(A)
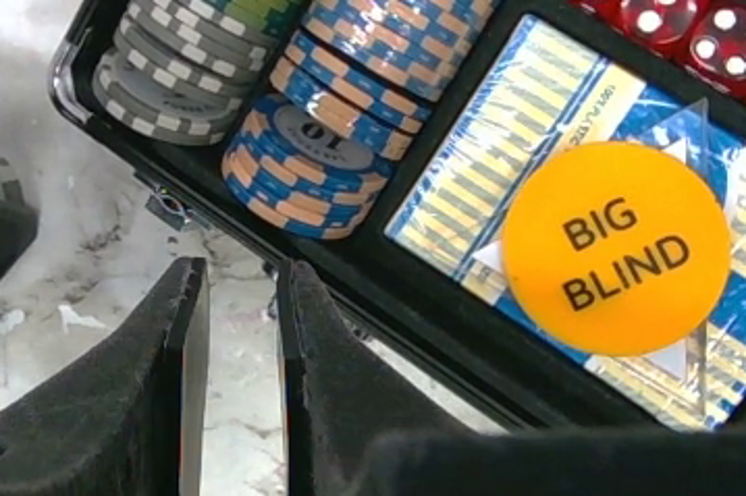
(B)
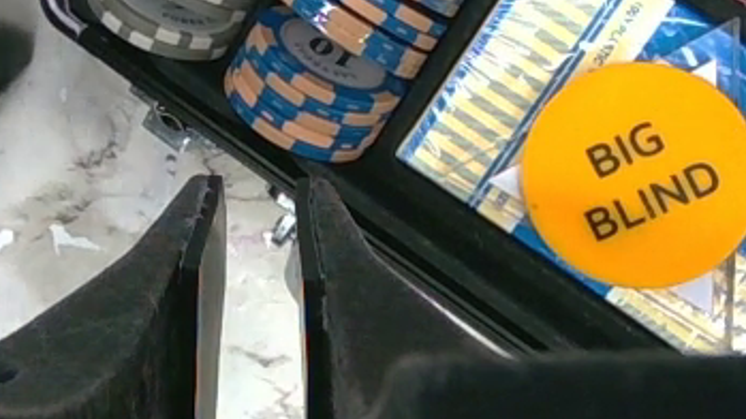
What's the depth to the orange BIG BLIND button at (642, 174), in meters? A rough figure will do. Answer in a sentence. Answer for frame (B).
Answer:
The photo places the orange BIG BLIND button at (642, 174) at a depth of 0.20 m.
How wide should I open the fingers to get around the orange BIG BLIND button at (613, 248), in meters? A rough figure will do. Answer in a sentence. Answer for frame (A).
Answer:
To grasp the orange BIG BLIND button at (613, 248), the gripper must open about 0.05 m.
